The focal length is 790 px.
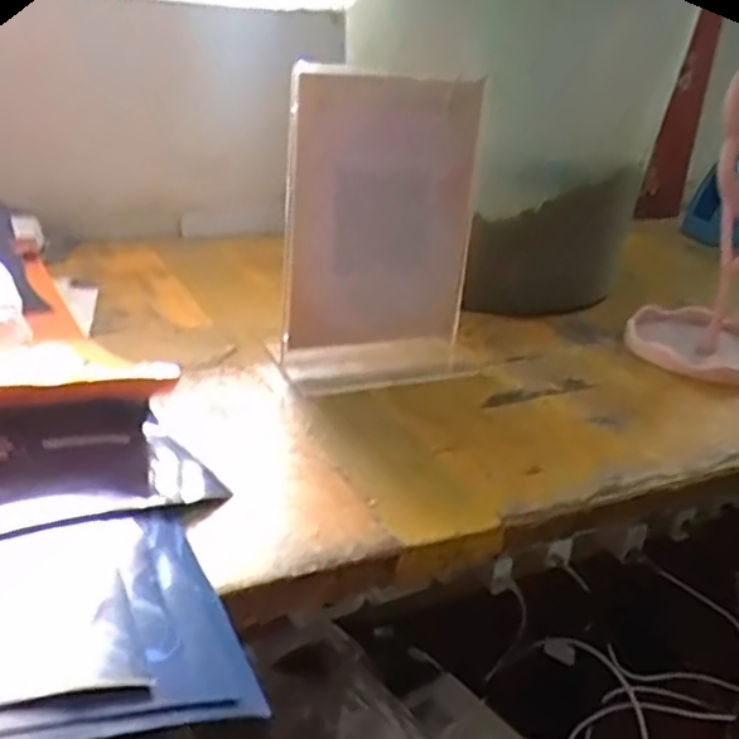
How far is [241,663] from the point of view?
0.751ft

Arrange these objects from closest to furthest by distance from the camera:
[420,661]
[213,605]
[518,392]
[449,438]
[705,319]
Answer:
[213,605] → [449,438] → [518,392] → [705,319] → [420,661]

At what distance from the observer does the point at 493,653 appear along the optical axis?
774 millimetres

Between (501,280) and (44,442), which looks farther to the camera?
(501,280)

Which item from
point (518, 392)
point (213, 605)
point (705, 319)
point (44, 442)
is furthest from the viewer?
point (705, 319)

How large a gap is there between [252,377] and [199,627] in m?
0.184

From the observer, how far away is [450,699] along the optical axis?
2.048ft

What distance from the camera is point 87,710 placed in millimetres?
196

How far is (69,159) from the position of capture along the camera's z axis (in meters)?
0.657

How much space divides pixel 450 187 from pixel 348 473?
0.552ft

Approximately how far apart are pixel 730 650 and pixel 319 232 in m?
0.709

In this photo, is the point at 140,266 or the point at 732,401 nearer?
the point at 732,401

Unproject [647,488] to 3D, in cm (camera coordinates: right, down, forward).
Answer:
(12.1, 5.2, 34.5)

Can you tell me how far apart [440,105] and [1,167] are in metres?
0.446

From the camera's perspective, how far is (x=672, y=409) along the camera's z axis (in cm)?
41.5

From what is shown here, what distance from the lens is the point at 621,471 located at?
34.9cm

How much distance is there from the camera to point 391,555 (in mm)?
288

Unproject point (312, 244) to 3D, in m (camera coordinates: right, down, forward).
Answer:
(-0.029, -0.063, 0.395)

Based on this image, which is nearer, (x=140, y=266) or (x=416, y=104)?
(x=416, y=104)

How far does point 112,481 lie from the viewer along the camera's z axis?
296 mm

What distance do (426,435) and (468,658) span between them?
498 mm

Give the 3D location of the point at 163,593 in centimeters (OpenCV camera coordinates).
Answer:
(-6.4, 6.9, 24.4)

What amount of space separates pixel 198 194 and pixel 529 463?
15.14 inches
